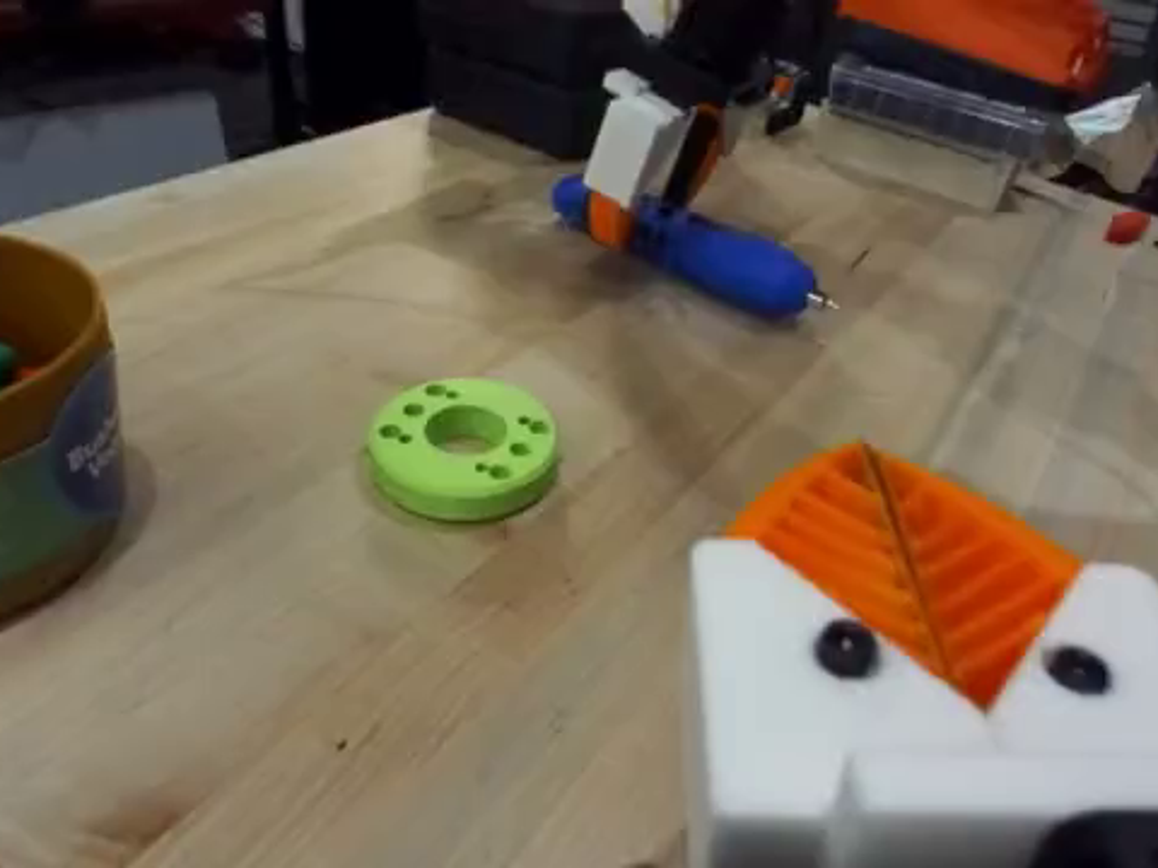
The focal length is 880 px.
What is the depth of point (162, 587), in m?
0.346
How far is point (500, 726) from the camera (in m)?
0.318
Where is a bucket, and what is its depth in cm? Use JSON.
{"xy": [8, 461], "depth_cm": 28.3}
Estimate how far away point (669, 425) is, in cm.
47.8
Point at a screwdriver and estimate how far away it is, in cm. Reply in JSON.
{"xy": [724, 261], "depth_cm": 57.2}
